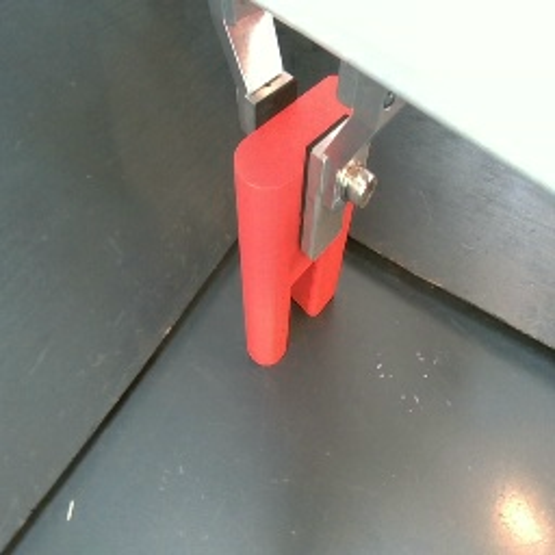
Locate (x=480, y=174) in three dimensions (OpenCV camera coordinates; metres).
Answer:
(0.120, -0.045, 0.193)

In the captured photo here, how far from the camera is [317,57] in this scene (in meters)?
0.233

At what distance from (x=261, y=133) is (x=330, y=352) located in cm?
10.4

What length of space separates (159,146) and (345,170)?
0.123 metres

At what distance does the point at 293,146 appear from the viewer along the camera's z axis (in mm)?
135

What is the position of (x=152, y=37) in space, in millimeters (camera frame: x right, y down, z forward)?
(-70, -108, 201)

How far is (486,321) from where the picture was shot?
0.200 metres

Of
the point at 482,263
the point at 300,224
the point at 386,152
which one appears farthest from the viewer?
the point at 386,152

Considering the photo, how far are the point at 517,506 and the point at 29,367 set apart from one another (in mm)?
231

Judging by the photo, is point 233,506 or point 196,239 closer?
point 233,506

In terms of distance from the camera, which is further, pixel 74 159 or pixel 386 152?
pixel 386 152

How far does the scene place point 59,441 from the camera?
16.0cm

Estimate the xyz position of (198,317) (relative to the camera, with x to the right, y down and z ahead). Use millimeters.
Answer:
(-45, 18, 210)

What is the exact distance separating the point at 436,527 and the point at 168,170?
19.7 cm

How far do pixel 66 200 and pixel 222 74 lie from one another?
118mm

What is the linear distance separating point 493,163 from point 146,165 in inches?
7.78

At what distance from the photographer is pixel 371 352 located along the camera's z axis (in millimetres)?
196

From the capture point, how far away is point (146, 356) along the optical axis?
0.614 ft

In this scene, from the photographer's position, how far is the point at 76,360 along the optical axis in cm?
16.7

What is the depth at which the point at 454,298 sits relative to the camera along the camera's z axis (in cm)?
20.2

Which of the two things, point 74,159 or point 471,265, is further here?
point 471,265

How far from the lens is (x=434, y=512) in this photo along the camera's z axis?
156 millimetres

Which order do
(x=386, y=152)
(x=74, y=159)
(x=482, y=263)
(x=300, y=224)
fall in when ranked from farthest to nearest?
(x=386, y=152)
(x=482, y=263)
(x=74, y=159)
(x=300, y=224)
